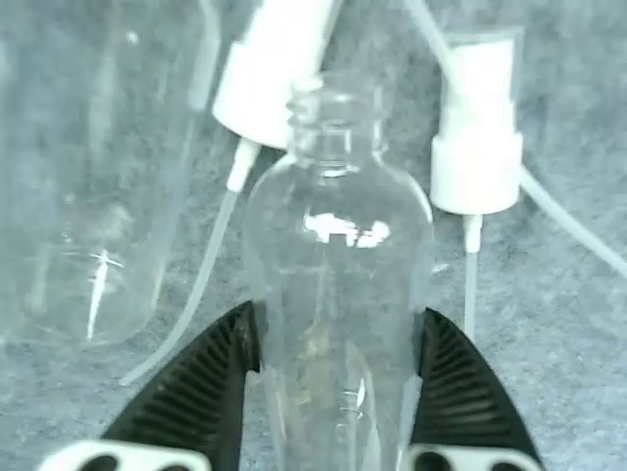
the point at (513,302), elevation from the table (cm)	0.0
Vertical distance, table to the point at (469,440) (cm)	7.0
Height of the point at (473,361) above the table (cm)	4.8
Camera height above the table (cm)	12.2
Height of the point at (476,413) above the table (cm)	6.3
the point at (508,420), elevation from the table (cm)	6.6
